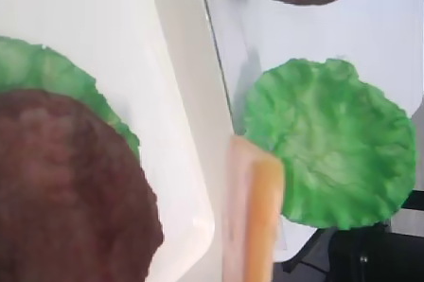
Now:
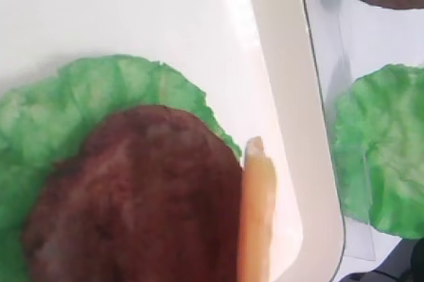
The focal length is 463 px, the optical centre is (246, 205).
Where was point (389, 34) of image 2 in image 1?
[298, 30]
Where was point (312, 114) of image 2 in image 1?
[217, 105]
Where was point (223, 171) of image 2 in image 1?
[115, 159]
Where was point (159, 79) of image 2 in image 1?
[42, 63]
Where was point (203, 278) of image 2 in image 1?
[93, 270]
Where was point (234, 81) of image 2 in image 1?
[134, 70]
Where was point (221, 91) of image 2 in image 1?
[120, 79]
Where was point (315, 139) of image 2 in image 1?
[222, 130]
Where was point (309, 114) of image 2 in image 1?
[215, 105]
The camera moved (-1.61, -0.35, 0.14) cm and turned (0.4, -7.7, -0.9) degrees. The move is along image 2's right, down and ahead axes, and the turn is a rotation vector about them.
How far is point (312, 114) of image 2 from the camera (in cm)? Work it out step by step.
Same point in image 1: (217, 105)
Lens distortion: small
Corrected for the turn = (217, 105) rotated by (-0.4, 7.7, 0.9) degrees = (281, 108)
Disparity in x = 281 - 312 = -31 px
Pixels from centre = 281 - 246 = 35 px
Depth = (focal length × move right - pixels from centre × move ahead) / disparity = (463 × (-1.61) - 35 × 0.14) / (-31) = (-745.43 - 4.9) / (-31) = -750.33 / (-31) = 24.2 cm
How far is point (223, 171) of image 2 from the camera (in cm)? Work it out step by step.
Same point in image 1: (115, 159)
Lens distortion: small
Corrected for the turn = (115, 159) rotated by (-0.4, 7.7, 0.9) degrees = (181, 162)
Disparity in x = 181 - 223 = -42 px
Pixels from centre = 181 - 246 = -65 px
Depth = (focal length × move right - pixels from centre × move ahead) / disparity = (463 × (-1.61) - (-65) × 0.14) / (-42) = (-745.43 - (-9.1)) / (-42) = -736.33 / (-42) = 17.5 cm
